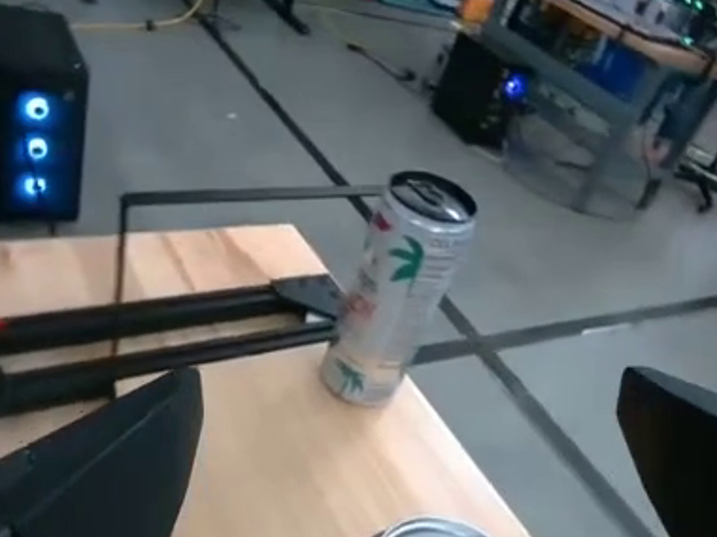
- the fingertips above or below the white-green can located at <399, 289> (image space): Below.
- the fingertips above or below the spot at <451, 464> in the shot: Above.
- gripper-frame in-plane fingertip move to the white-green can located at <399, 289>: 0.7 cm right and 6.7 cm down.
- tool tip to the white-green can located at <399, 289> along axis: 24.1 cm.
